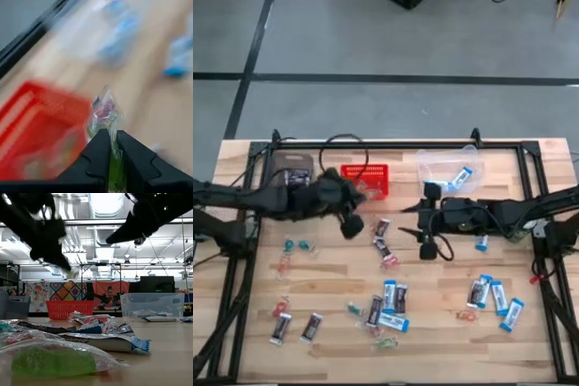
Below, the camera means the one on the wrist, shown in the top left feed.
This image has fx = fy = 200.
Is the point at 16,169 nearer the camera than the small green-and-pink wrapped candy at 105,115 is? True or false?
false

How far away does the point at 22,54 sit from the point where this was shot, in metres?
0.364

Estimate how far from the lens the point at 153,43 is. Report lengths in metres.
0.362

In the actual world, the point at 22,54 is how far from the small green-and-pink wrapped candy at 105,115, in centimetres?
29.3

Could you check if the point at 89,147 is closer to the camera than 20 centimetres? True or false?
true

